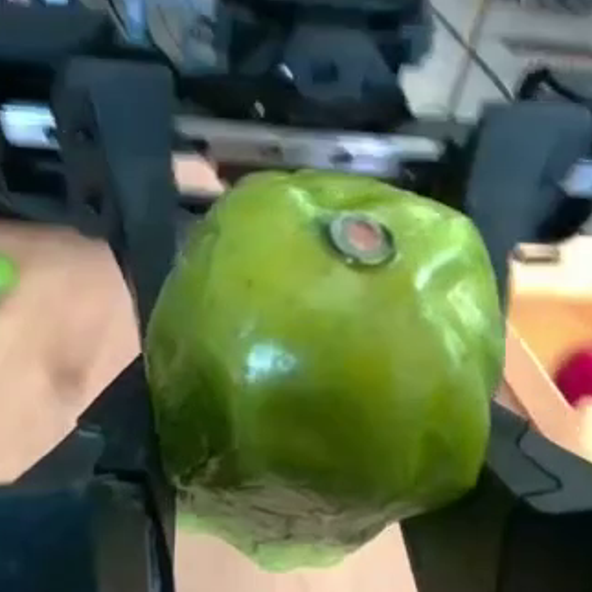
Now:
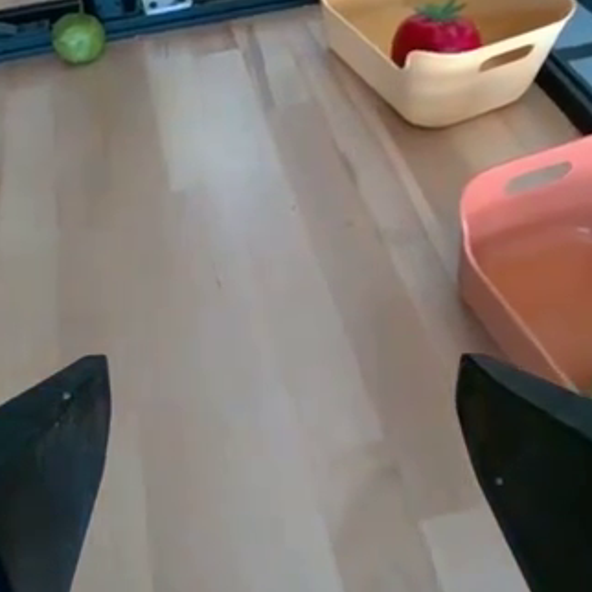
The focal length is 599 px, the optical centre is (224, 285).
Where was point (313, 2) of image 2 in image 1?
hidden
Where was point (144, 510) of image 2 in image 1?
out of view
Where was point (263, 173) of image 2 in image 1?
hidden
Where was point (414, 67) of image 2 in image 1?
[587, 415]
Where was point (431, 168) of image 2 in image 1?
hidden
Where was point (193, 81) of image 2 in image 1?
hidden
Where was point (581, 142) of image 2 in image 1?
out of view
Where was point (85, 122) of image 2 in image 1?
hidden
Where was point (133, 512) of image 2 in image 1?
out of view
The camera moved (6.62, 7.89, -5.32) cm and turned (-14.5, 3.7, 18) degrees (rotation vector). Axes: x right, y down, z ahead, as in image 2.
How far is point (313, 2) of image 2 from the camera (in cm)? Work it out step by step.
Match in image 1: hidden, so can't triangulate
Depth ~ 64.5 cm
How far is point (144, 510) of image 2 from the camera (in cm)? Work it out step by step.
Match in image 1: out of view, so can't triangulate
Depth ~ 32.6 cm
